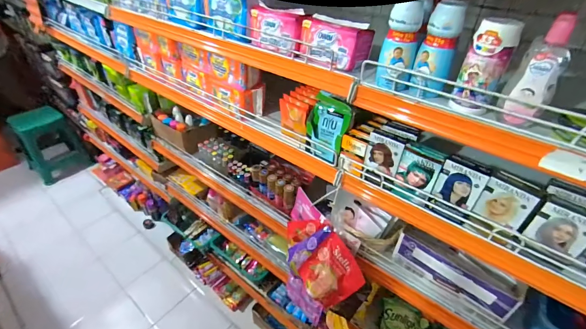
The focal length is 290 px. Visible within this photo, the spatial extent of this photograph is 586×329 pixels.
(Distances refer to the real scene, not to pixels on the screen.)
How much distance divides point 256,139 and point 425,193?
0.43 m

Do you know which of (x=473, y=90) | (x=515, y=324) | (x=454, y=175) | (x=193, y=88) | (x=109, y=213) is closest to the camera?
(x=473, y=90)

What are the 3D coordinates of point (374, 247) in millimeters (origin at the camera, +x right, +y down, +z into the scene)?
(182, 187, 654)

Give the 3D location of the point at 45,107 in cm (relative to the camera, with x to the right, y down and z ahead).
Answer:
(-176.0, -40.2, 210.1)

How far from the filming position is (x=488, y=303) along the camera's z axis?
53.0cm

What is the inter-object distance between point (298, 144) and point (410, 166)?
0.26 meters

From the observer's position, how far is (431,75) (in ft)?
1.42

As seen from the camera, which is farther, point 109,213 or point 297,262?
point 109,213

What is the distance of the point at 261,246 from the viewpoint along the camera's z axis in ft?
3.45

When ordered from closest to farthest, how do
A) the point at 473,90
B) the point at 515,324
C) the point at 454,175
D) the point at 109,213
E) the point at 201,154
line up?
the point at 473,90 → the point at 454,175 → the point at 515,324 → the point at 201,154 → the point at 109,213

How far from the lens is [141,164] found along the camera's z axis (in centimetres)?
150.7

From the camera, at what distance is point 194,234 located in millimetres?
1382

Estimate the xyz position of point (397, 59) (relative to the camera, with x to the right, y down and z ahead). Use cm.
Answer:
(15.6, -15.7, 43.7)

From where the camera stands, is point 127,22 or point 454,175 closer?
point 454,175

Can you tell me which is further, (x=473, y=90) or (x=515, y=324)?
(x=515, y=324)

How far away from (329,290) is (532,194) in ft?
1.37

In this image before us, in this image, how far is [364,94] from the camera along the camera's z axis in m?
0.50

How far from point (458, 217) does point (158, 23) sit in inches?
33.96

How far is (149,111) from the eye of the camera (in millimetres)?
1132

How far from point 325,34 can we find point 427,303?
1.929 ft

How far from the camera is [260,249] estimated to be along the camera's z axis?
1.06m

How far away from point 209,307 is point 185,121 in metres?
0.98

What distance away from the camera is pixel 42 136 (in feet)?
7.12
